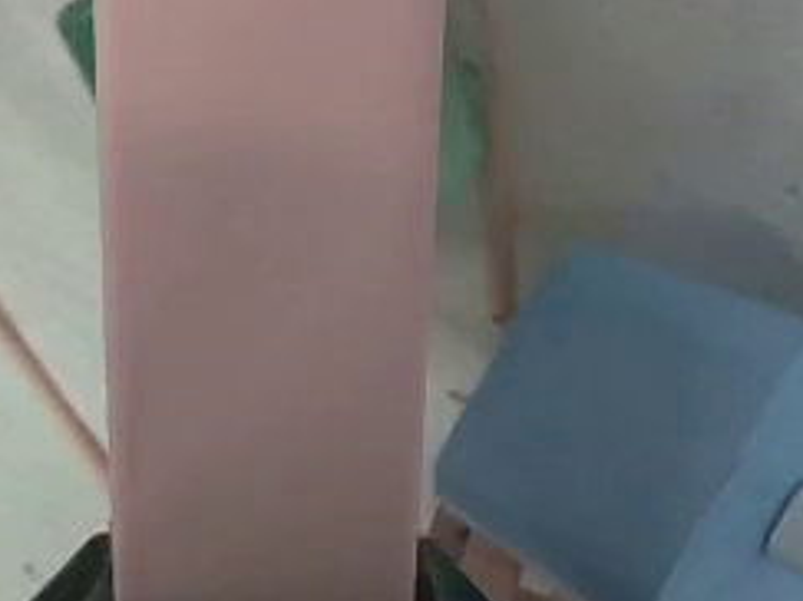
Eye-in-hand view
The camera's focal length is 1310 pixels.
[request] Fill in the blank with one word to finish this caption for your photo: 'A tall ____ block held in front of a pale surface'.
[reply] Pink
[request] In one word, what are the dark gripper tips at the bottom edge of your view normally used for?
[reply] Grasping
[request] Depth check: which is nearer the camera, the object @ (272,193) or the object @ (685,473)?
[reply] object @ (272,193)
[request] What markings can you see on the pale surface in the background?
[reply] It has a few small dark specks scattered on it.
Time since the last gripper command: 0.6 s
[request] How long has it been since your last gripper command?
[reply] It has been 0.6 s since my last gripper command.
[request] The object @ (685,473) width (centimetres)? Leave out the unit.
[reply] 4.1
